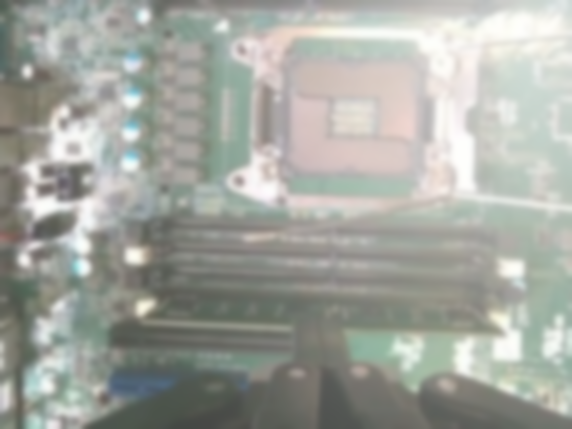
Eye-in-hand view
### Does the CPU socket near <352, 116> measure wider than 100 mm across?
No

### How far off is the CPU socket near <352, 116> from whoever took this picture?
Approximately 209 mm

